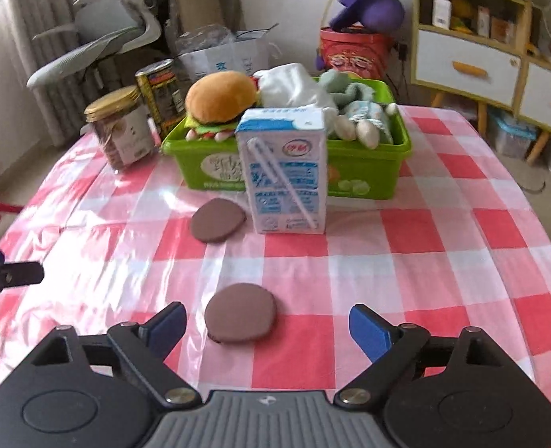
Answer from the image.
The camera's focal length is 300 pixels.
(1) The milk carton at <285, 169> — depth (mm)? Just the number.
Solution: 224
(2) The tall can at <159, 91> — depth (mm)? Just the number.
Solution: 348
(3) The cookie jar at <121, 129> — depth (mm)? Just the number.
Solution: 350
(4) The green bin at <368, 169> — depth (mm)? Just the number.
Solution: 266
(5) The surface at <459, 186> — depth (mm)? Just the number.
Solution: 296
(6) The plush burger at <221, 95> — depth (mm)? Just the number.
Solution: 248
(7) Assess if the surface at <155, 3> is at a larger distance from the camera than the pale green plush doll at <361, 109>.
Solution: yes
